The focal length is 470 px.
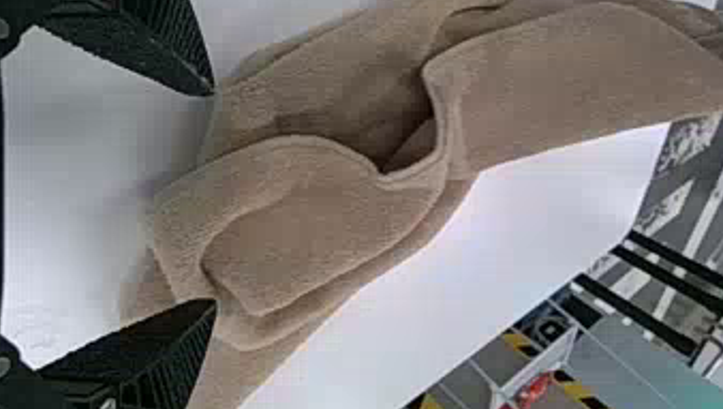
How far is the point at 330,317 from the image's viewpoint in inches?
16.47

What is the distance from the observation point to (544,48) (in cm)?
33.5

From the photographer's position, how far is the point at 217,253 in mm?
296

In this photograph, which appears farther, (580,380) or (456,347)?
(580,380)

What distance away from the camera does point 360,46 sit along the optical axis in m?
0.297

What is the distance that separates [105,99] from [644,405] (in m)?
2.520

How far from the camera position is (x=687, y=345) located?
1804 mm

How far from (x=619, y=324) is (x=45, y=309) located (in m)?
2.846

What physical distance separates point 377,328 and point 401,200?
184mm

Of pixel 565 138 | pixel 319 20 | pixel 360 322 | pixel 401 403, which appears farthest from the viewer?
pixel 401 403

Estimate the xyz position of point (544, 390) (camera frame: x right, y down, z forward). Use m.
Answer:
(0.809, 0.822, 2.008)

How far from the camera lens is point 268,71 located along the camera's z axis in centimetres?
27.3

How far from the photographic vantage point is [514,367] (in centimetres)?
228.4

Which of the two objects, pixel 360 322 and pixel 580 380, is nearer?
pixel 360 322

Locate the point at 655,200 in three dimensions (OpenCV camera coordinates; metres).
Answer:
(2.311, -0.033, 3.483)

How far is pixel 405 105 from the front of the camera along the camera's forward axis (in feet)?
1.105

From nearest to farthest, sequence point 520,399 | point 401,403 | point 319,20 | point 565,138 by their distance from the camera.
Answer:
point 319,20 → point 565,138 → point 401,403 → point 520,399

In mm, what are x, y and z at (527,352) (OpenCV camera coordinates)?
(863, 767, 2370)

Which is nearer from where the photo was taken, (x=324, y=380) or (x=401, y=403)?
(x=324, y=380)

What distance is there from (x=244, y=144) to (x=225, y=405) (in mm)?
216

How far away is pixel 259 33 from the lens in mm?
271

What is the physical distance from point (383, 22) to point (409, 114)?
0.070 meters

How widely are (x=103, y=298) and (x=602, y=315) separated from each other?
2.813 metres
